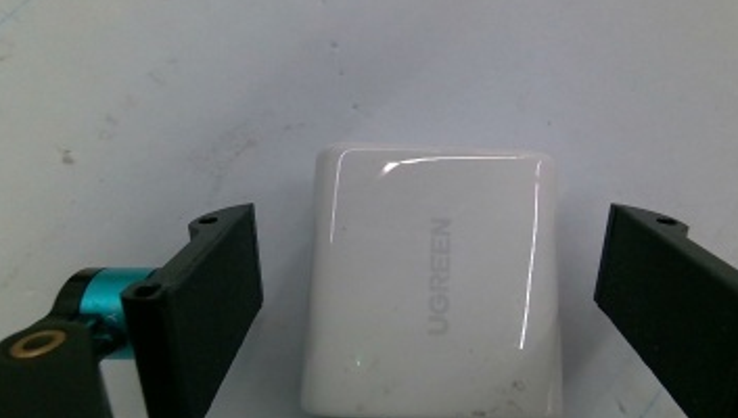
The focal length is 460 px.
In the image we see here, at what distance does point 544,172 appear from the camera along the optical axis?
3.19 inches

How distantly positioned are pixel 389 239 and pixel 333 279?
0.012 metres

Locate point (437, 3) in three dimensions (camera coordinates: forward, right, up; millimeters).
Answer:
(120, 18, 54)

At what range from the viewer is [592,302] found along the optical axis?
0.103 meters

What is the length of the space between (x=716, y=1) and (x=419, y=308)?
0.120m

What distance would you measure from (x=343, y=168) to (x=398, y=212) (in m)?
0.013

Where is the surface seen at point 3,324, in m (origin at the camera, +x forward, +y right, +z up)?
(0.104, -0.082, -0.026)

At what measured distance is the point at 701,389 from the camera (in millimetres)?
65

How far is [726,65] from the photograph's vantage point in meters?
0.115

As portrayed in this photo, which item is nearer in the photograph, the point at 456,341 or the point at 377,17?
the point at 456,341

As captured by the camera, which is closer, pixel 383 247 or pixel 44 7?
pixel 383 247

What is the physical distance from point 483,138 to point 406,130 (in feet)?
0.063

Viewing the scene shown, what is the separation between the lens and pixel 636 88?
0.375ft

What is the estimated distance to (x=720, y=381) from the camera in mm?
61

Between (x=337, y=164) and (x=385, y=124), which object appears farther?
(x=385, y=124)

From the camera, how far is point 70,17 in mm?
120

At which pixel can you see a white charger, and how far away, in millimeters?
(431, 283), 78 millimeters

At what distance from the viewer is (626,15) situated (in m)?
0.119
